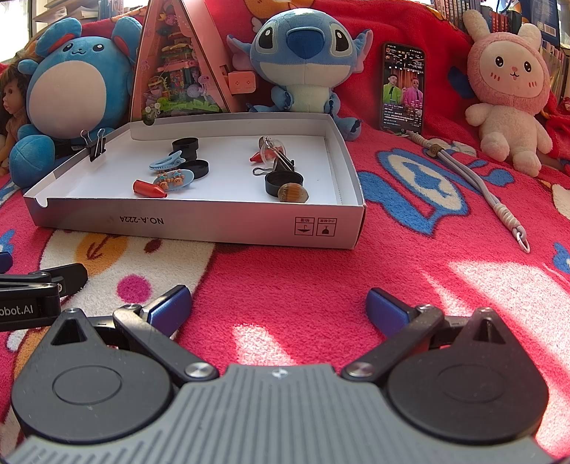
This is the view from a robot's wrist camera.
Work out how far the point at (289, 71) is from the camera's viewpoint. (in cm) 31
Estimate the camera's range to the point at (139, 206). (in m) 0.17
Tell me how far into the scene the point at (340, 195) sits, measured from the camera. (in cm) 23
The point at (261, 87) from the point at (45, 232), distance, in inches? 13
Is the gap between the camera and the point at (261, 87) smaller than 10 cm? No.
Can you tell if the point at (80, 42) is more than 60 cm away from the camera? No.
